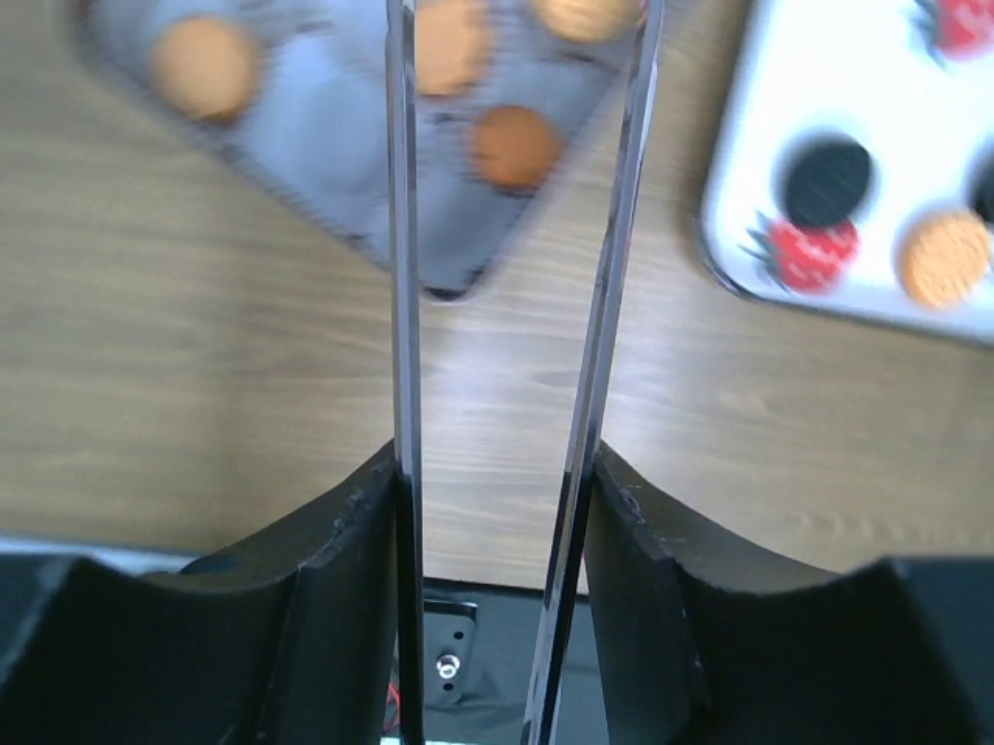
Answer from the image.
Is the orange cookie seen at <948, 249> lost if only the right half of the frame is kept? No.
For someone being photographed and looking back at this camera, is the tray seen at <889, 76> on their right or left? Left.
Would the right arm have the shorter reach to the tray seen at <889, 76>, if arms stood at the photo's left and right edges? Yes.
